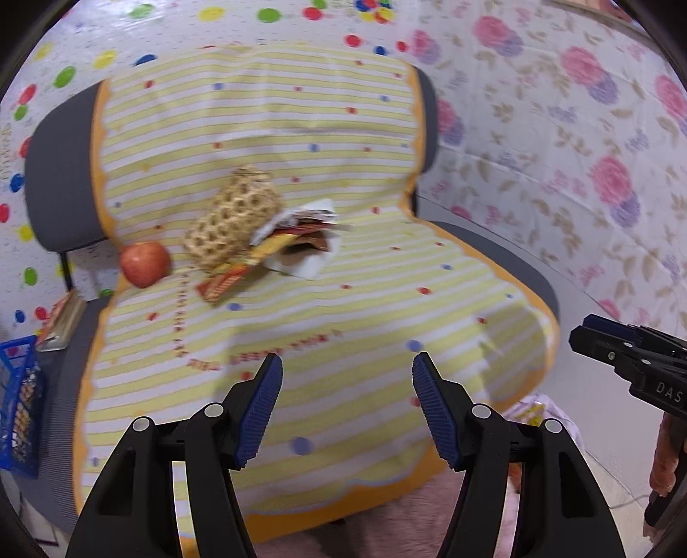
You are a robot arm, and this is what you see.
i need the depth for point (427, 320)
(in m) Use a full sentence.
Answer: From the viewpoint of this photo, point (427, 320) is 0.277 meters away.
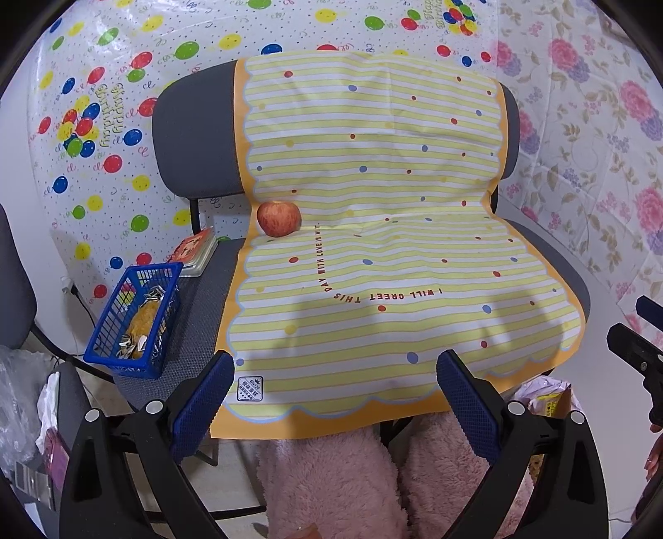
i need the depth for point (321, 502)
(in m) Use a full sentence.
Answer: From the viewpoint of this photo, point (321, 502) is 0.194 meters away.
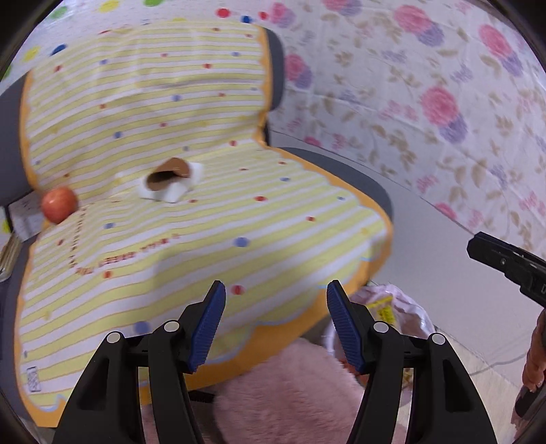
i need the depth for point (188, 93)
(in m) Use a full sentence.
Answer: From the viewpoint of this photo, point (188, 93) is 0.332 meters away.
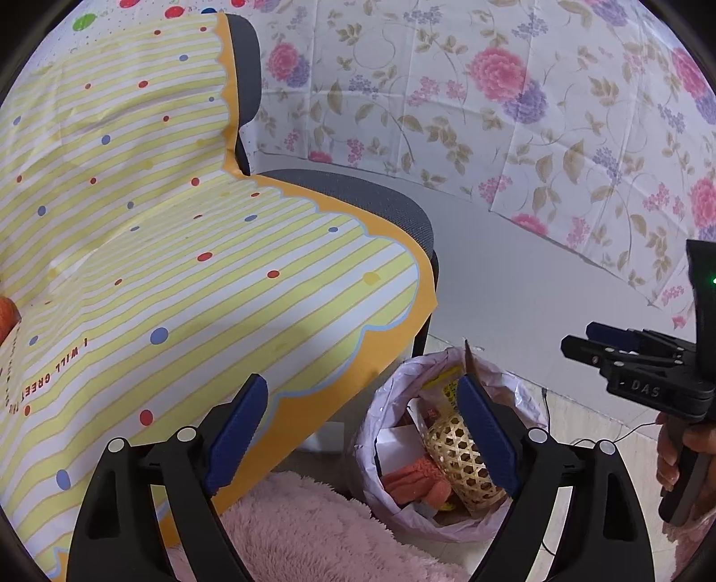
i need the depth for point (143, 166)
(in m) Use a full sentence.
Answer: From the viewpoint of this photo, point (143, 166) is 0.278 meters away.
